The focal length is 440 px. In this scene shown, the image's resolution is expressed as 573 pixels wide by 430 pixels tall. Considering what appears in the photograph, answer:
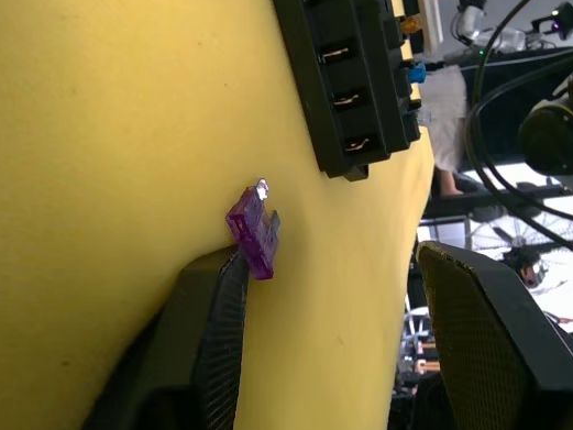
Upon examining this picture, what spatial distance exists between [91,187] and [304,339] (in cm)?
6.7

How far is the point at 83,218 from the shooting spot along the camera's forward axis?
2.58 inches

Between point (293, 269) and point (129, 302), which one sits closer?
point (129, 302)

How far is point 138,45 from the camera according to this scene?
0.079 meters

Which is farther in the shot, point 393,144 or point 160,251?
point 393,144

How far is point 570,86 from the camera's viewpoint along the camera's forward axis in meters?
0.335

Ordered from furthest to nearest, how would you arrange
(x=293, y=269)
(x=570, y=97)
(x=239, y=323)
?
(x=570, y=97), (x=293, y=269), (x=239, y=323)

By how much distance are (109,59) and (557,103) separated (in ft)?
1.243

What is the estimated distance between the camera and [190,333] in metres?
0.063

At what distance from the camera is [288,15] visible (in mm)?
134

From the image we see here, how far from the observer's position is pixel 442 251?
90 millimetres

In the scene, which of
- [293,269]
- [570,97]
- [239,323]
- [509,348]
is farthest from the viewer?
[570,97]

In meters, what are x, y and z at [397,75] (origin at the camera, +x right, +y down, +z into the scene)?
(0.037, -0.047, 0.145)

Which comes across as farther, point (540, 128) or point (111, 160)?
point (540, 128)

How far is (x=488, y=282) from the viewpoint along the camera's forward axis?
0.070 metres

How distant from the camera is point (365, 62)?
0.140 m

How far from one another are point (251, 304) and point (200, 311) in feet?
0.100

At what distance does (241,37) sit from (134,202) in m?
0.058

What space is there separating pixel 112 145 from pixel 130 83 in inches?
0.49

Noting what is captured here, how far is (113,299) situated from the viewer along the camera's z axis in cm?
6.9

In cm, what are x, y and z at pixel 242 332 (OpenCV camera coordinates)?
(-0.9, 2.3, 8.3)

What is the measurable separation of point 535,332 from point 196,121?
0.072 metres

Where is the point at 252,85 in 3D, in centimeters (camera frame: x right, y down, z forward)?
(-0.9, -3.4, 11.3)
